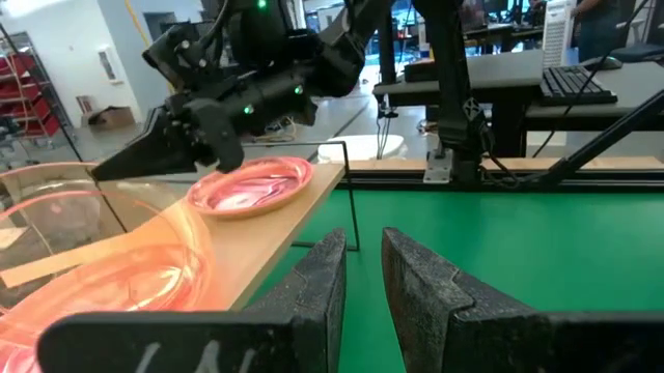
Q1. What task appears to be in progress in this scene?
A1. A robot arm appears to be handling a pink plate-like object above a wooden surface.

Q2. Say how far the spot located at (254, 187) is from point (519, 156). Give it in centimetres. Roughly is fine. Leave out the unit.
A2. 84

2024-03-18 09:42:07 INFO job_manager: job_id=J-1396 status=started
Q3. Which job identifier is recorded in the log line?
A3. J-1396

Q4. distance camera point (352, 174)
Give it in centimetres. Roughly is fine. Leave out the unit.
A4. 80

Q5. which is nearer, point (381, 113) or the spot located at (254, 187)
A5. spot located at (254, 187)

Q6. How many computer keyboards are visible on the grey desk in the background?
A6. One keyboard

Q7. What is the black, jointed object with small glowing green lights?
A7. It is a robot arm.

